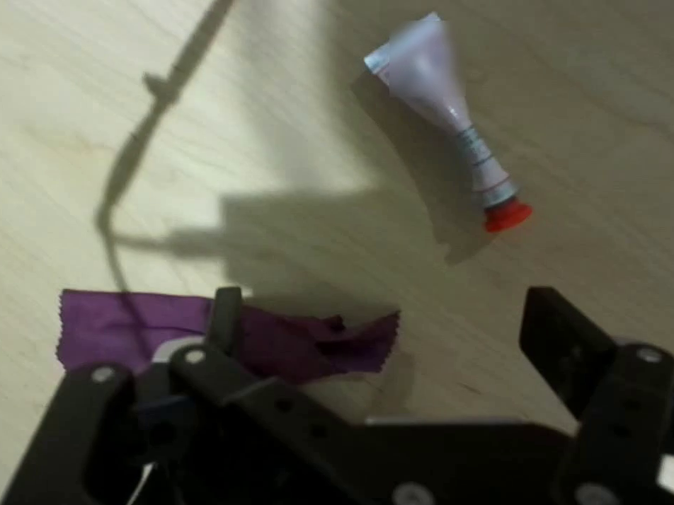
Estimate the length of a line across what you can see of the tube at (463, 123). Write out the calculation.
True size ~ 8.1 cm
Endpoints: (397, 33), (530, 214)
Size in pixels = sqrt((530 - 397)**2 + (214 - 33)**2) = 225 px
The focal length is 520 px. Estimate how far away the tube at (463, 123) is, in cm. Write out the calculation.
Distance = focal length * true size / size in pixels = 520 * 8.1 / 225 = 18.7 cm
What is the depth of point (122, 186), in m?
0.243
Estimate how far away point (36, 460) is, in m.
0.084
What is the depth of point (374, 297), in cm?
23.1
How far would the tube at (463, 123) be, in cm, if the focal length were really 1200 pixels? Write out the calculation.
Distance = focal length * true size / size in pixels = 1200 * 8.1 / 225 = 43.2 cm
